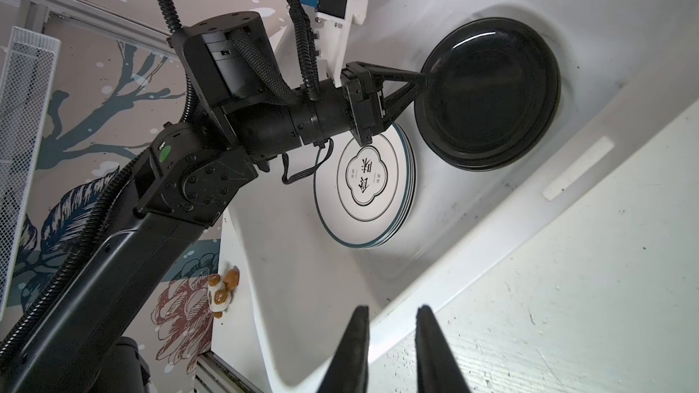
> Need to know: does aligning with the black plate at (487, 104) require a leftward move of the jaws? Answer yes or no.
no
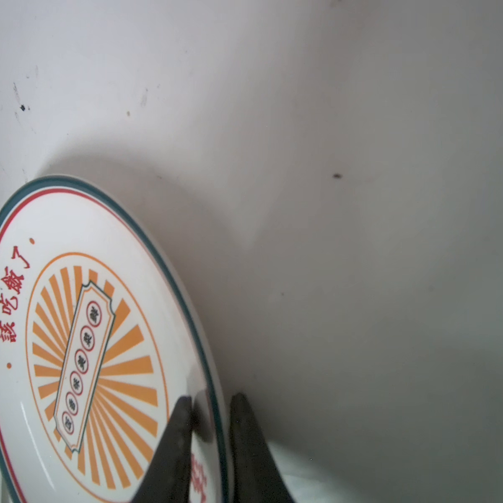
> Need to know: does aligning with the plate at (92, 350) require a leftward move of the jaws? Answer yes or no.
yes
